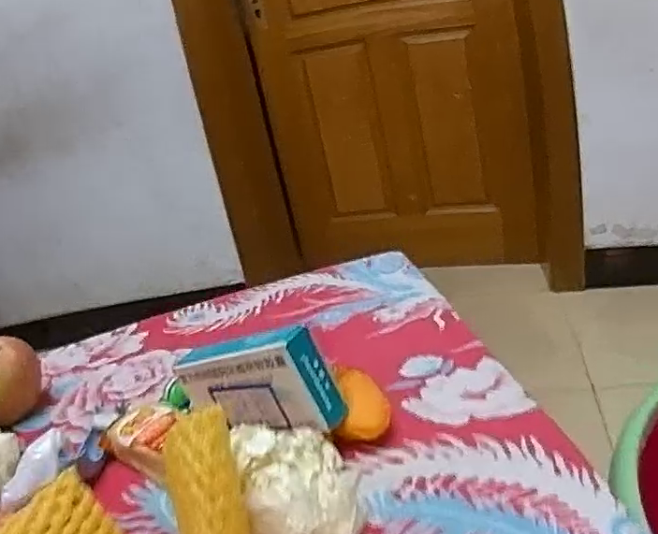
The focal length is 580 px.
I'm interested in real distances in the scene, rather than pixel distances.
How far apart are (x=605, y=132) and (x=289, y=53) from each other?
939 millimetres

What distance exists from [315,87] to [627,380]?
1211mm

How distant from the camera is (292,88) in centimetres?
175.5

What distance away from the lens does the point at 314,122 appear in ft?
5.846

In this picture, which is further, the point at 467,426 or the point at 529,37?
the point at 529,37

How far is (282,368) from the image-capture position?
0.848 feet

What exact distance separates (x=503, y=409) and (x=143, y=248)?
5.292 ft

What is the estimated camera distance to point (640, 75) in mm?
1292

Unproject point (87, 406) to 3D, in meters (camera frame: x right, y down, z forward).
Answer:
(-0.176, 0.094, 0.387)

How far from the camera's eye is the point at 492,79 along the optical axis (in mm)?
1584

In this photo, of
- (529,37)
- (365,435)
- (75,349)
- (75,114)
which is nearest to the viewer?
(365,435)

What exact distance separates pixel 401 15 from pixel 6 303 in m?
1.649

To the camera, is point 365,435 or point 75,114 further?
point 75,114

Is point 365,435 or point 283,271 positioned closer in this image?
point 365,435

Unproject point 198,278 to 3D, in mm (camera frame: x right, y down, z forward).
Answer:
(-399, 27, 1760)

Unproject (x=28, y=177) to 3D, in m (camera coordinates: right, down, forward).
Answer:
(-0.960, -0.332, 1.690)

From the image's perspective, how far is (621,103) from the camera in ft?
4.371

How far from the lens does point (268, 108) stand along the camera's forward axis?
5.901ft

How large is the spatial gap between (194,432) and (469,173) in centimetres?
164.3

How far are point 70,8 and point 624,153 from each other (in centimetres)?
157.7

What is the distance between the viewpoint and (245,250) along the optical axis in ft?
5.591

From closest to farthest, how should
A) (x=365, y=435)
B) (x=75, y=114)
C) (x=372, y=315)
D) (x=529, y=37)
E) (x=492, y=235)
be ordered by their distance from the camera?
(x=365, y=435), (x=372, y=315), (x=529, y=37), (x=75, y=114), (x=492, y=235)

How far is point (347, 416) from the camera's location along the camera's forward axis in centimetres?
27.3
